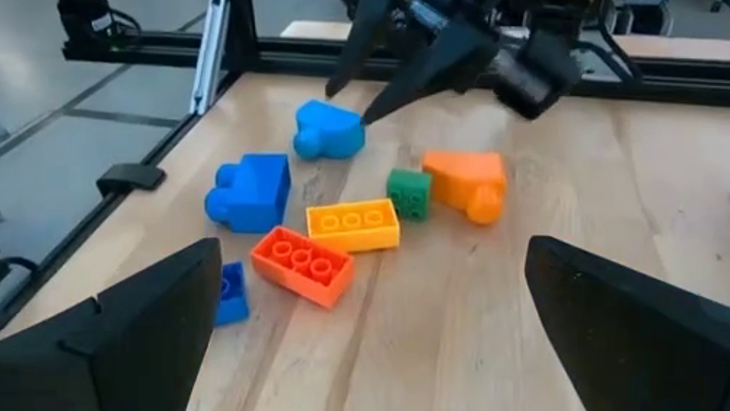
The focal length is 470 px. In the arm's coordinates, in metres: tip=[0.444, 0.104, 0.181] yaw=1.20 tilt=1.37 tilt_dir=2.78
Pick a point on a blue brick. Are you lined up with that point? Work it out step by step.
Blue brick: pixel (254, 191)
Spot straight below the gripper: below the image
Offset right in the image ≈ -0.074 m
Offset up in the image ≈ 0.213 m
Image right, in the arm's axes = (cos(yaw), sin(yaw)) = (cos(1.20), sin(1.20)) = (0.362, 0.932)
Image up, in the arm's axes = (-sin(yaw), cos(yaw)) = (-0.932, 0.362)
Move = offset right · image right + offset up · image up = -0.074 · (0.362, 0.932) + 0.213 · (-0.932, 0.362) = (-0.225, 0.008) m
Goal = tip + move = (0.444, 0.104) + (-0.225, 0.008) = (0.219, 0.112) m
Length of the move = √((-0.225)² + 0.008²) = 0.225 m
Lined up (within 0.02 m)? 0.225 ≥ 0.02, so no
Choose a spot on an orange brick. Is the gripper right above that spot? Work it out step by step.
Orange brick: pixel (303, 264)
Spot straight below the gripper: below the image
Offset right in the image ≈ -0.035 m
Offset up in the image ≈ 0.147 m
Image right, in the arm's axes = (cos(yaw), sin(yaw)) = (cos(1.20), sin(1.20)) = (0.362, 0.932)
Image up, in the arm's axes = (-sin(yaw), cos(yaw)) = (-0.932, 0.362)
Move = offset right · image right + offset up · image up = -0.035 · (0.362, 0.932) + 0.147 · (-0.932, 0.362) = (-0.150, 0.021) m
Goal = tip + move = (0.444, 0.104) + (-0.150, 0.021) = (0.294, 0.125) m
Length of the move = √((-0.150)² + 0.021²) = 0.151 m
Lined up (within 0.02 m)? 0.151 ≥ 0.02, so no
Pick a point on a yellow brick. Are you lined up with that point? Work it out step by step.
Yellow brick: pixel (354, 222)
Spot straight below the gripper: below the image
Offset right in the image ≈ 0.000 m
Offset up in the image ≈ 0.190 m
Image right, in the arm's axes = (cos(yaw), sin(yaw)) = (cos(1.20), sin(1.20)) = (0.362, 0.932)
Image up, in the arm's axes = (-sin(yaw), cos(yaw)) = (-0.932, 0.362)
Move = offset right · image right + offset up · image up = 0.000 · (0.362, 0.932) + 0.190 · (-0.932, 0.362) = (-0.177, 0.069) m
Goal = tip + move = (0.444, 0.104) + (-0.177, 0.069) = (0.267, 0.173) m
Length of the move = √((-0.177)² + 0.069²) = 0.190 m
Lined up (within 0.02 m)? 0.190 ≥ 0.02, so no
